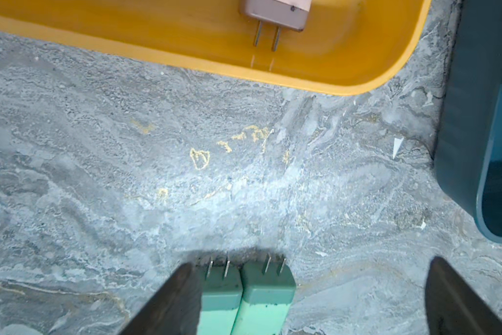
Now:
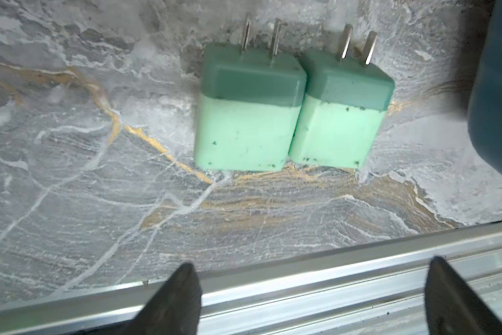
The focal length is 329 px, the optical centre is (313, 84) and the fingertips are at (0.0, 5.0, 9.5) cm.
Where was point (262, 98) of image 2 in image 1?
[216, 306]
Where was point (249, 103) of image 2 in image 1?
[208, 311]
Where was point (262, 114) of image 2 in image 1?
[216, 315]
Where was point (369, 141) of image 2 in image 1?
[282, 318]
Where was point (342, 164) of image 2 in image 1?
out of view
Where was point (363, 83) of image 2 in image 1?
[275, 290]
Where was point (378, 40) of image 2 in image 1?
[290, 252]
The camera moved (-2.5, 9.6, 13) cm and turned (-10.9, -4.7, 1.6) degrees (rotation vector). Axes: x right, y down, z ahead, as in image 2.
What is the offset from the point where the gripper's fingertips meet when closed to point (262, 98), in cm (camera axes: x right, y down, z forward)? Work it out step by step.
Match in image 1: (216, 306)
Lens distortion: small, but non-square pixels can throw off triangulation
Depth ≈ 12.9 cm
Right of the camera = (x - centre x) · depth / focal length = (262 - 313) · 12.9 / 329 = -2.0 cm
Down from the camera = (y - centre y) · depth / focal length = (98 - 84) · 12.9 / 329 = 0.5 cm
From the fingertips = (right, down, depth) - fingertips = (-2.0, 0.5, 12.9) - (0.0, 5.0, 9.5) = (-2.0, -4.5, 3.4) cm
Between the fingers? no
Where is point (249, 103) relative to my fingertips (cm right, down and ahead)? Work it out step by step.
Match in image 1: (208, 311)
Lens distortion: small, but non-square pixels can throw off triangulation
Depth ≈ 12.8 cm
Right of the camera = (x - centre x) · depth / focal length = (249 - 313) · 12.8 / 329 = -2.5 cm
Down from the camera = (y - centre y) · depth / focal length = (103 - 84) · 12.8 / 329 = 0.7 cm
From the fingertips = (right, down, depth) - fingertips = (-2.5, 0.7, 12.8) - (0.0, 5.0, 9.5) = (-2.5, -4.3, 3.3) cm
Between the fingers? no
